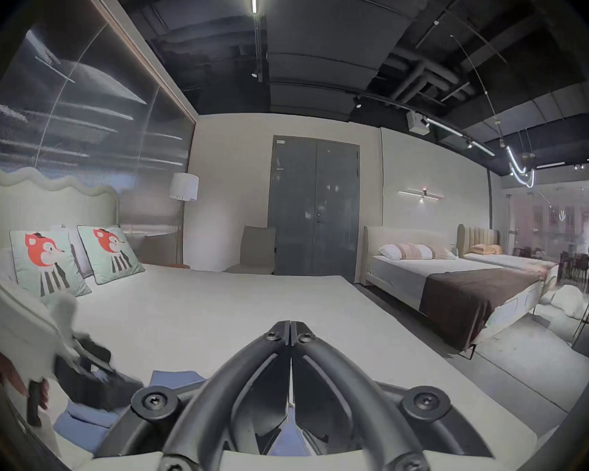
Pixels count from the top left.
Input: What's the depth to the surface at <216, 217> in metres? Tell me briefly.
Output: 2.79 metres, roughly.
Input: The surface at <284, 286> nearer to the lens than the surface at <151, 175>? True or false?
Output: true
Input: Is the surface at <377, 284> at less than 2 metres from the camera? True or false?
Output: false
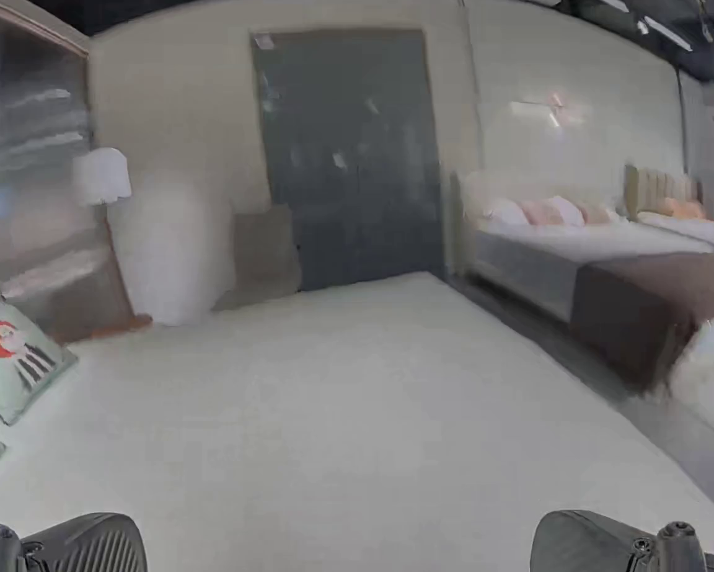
Input: What's the depth to the surface at <311, 156> in metres? Tell me briefly.
Output: 2.71 metres, roughly.
Input: Is the surface at <96, 79> at less than 4 metres from the camera? True or false?
Output: true
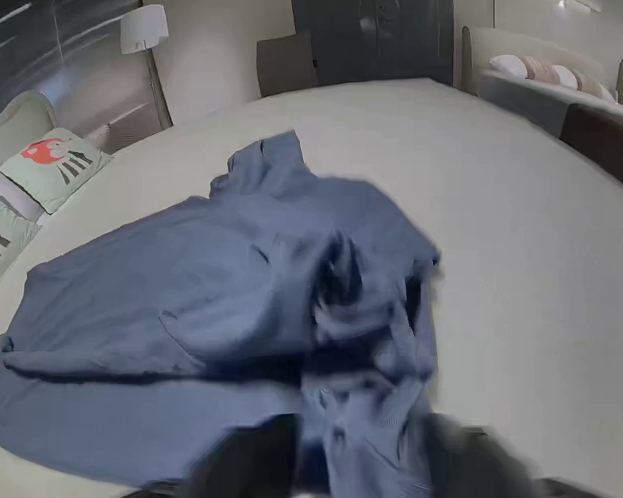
Input: What's the depth to the surface at <165, 208> in metres? Tell me briefly.
Output: 0.40 metres, roughly.
Input: Is the surface at <271, 71> at less than 3 metres from the camera? True or false?
Output: true
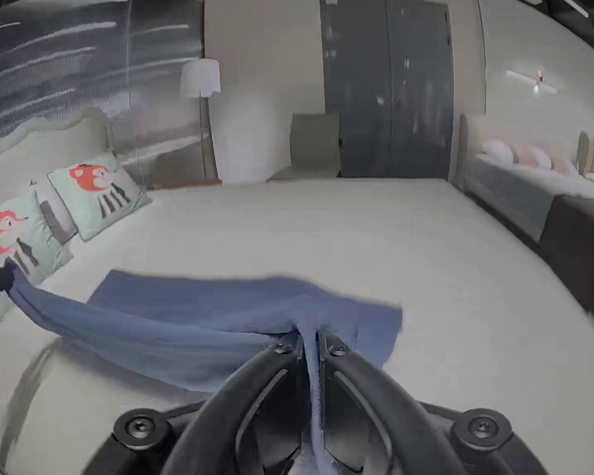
Input: What's the depth to the surface at <125, 251> in metres? Tell me briefly.
Output: 0.59 metres, roughly.
Input: Is the surface at <402, 322> at less than 0.4 metres from the camera? True or false?
Output: true
